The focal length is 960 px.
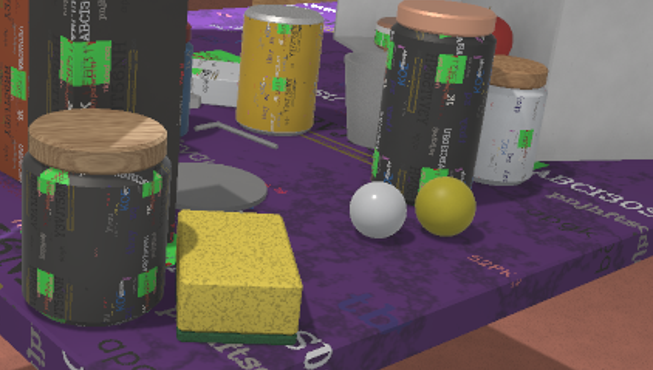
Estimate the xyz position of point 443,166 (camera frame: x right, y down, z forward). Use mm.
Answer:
(88, -14, 738)

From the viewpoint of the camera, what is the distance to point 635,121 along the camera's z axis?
3.031 ft

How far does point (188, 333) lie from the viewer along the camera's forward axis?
51.6 cm

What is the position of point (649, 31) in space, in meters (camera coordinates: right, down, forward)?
(0.289, -0.138, 0.893)

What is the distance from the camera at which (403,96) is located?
729 mm

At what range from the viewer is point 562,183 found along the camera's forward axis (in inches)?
33.39

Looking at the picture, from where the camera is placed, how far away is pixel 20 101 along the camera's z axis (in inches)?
27.02

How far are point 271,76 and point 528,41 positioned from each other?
19.08 inches

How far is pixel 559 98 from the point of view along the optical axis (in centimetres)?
88.5

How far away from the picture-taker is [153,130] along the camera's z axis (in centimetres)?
52.1

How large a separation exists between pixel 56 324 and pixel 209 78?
47.5 centimetres

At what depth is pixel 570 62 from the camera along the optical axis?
87.5 cm

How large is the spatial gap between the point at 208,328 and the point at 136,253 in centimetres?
5.6

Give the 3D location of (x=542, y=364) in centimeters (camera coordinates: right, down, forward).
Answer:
(43.4, 36.4, 199.5)

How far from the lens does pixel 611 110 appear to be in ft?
2.986
